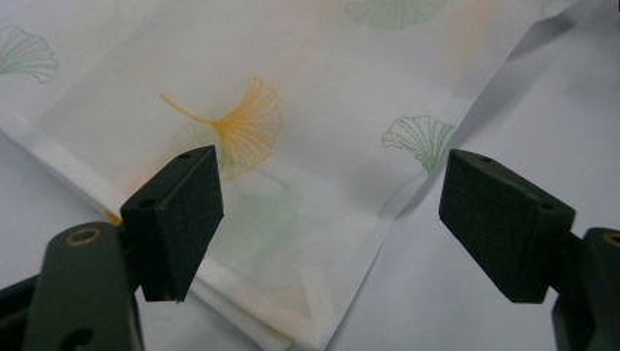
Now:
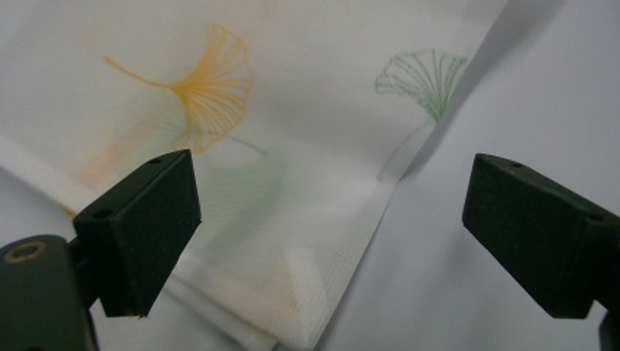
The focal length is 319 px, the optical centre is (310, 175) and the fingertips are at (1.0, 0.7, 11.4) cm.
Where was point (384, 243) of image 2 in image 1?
[382, 270]
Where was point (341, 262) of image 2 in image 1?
[346, 282]
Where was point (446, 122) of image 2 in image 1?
[436, 174]
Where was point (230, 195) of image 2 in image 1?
[254, 217]
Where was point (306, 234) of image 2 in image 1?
[317, 256]
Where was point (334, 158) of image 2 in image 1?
[342, 194]
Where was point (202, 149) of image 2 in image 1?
[233, 178]
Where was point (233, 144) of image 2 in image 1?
[259, 175]
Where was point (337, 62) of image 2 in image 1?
[349, 115]
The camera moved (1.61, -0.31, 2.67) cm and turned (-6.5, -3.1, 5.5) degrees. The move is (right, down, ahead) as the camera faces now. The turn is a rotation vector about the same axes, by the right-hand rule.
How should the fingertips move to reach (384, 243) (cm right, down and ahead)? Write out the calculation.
Same point in image 1: (382, 270)
Lens distortion: small
Corrected for the turn = (382, 270) rotated by (6.5, 3.1, -5.5) degrees = (405, 225)
Parallax in x = 405 - 384 = 21 px
Pixels from centre = 405 - 310 = 95 px
Depth = (focal length * move right - pixels from centre * move ahead) / parallax = (319 * 1.61 - 95 * 2.67) / 21 = (513.59 - 253.65) / 21 = 259.94 / 21 = 12.4 cm
Right of the camera = (x - centre x) * depth / focal length = (384 - 310) * 12.4 / 319 = 2.9 cm
Down from the camera = (y - centre y) * depth / focal length = (243 - 175) * 12.4 / 319 = 2.6 cm
From the fingertips = (right, down, depth) - fingertips = (2.9, 2.6, 12.4) - (1.0, 0.7, 11.4) = (1.9, 1.9, 1.0) cm
If I closed now, would that point be between the fingertips? no
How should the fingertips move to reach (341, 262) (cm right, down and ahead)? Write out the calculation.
Same point in image 1: (346, 282)
Lens distortion: small
Corrected for the turn = (346, 282) rotated by (6.5, 3.1, -5.5) degrees = (370, 239)
Parallax in x = 370 - 341 = 29 px
Pixels from centre = 370 - 310 = 60 px
Depth = (focal length * move right - pixels from centre * move ahead) / parallax = (319 * 1.61 - 60 * 2.67) / 29 = (513.59 - 160.2) / 29 = 353.39 / 29 = 12.2 cm
Right of the camera = (x - centre x) * depth / focal length = (341 - 310) * 12.2 / 319 = 1.2 cm
Down from the camera = (y - centre y) * depth / focal length = (262 - 175) * 12.2 / 319 = 3.3 cm
From the fingertips = (right, down, depth) - fingertips = (1.2, 3.3, 12.2) - (1.0, 0.7, 11.4) = (0.2, 2.6, 0.8) cm
If I closed now, would that point be between the fingertips? no
